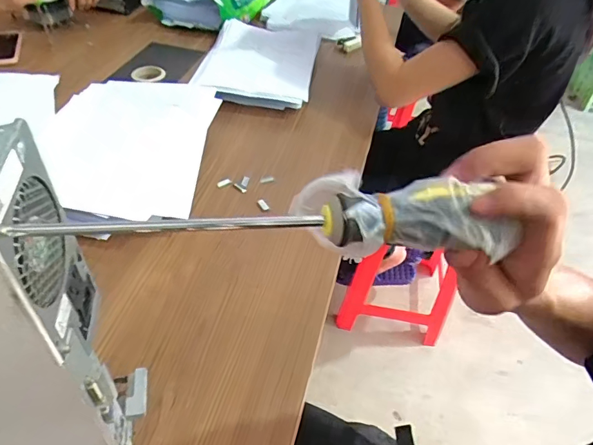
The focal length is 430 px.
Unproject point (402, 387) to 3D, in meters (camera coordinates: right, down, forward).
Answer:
(0.295, 0.460, 1.210)

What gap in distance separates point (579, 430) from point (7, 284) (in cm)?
140.9

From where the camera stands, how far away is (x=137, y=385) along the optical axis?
41.5 centimetres

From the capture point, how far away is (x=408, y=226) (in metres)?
0.22

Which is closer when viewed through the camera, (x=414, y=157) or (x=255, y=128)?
(x=255, y=128)

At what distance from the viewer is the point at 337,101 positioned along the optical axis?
0.87 m

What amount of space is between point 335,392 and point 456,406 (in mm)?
340

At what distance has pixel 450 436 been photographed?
3.763 ft

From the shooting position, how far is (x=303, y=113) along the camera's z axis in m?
0.83

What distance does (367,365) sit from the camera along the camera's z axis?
48.37 inches

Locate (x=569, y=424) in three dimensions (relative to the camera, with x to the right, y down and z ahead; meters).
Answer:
(0.730, 0.539, 1.172)

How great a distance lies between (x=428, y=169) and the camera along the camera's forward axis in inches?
41.62

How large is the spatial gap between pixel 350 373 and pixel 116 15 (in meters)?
1.09

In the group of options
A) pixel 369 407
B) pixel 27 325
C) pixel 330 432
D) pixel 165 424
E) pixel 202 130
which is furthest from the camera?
pixel 369 407

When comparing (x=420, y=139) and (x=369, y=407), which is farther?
(x=369, y=407)

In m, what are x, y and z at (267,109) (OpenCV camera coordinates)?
(-0.057, -0.219, 0.836)

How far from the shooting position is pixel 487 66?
0.78m

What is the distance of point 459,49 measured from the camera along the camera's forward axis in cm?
71.1

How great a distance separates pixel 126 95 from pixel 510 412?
1249 mm

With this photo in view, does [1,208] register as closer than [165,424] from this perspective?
Yes

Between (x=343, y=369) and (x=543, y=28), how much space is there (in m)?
0.92

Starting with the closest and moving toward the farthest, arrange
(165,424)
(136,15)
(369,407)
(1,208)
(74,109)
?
(1,208)
(165,424)
(74,109)
(136,15)
(369,407)

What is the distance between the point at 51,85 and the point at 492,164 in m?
0.83
